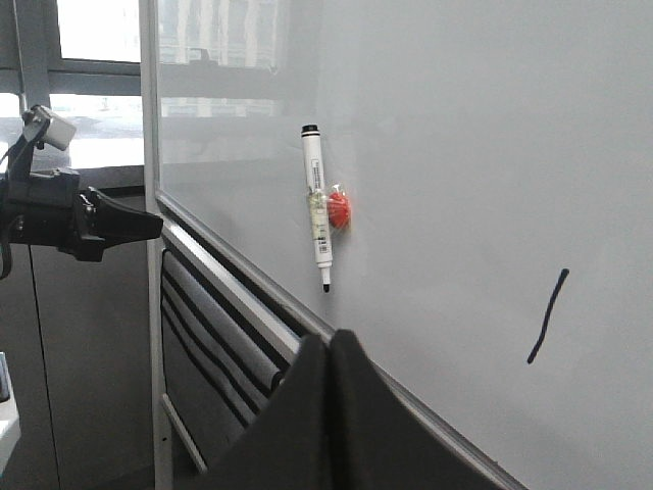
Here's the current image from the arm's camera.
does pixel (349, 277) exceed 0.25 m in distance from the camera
Yes

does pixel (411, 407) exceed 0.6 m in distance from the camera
No

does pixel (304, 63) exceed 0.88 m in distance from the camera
No

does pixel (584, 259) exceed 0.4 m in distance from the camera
No

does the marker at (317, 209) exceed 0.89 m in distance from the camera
No

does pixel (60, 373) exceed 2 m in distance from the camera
No

